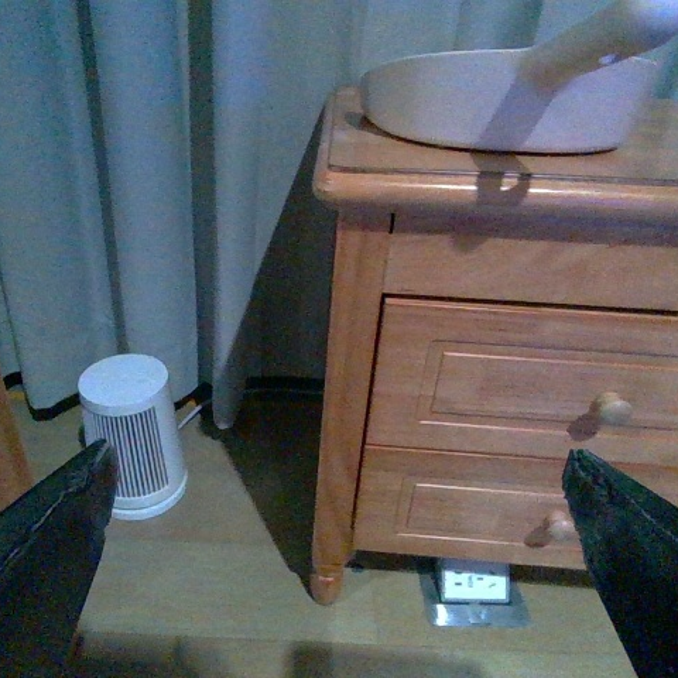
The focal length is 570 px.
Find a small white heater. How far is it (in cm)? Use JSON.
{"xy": [132, 435], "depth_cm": 69.4}
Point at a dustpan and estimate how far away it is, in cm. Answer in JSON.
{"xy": [502, 99], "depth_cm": 38.1}
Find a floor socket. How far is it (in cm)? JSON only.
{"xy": [473, 586], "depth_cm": 62.6}
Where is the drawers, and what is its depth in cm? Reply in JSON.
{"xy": [544, 424], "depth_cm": 44.9}
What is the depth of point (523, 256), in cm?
38.0
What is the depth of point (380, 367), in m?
0.434
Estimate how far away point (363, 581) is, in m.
0.672
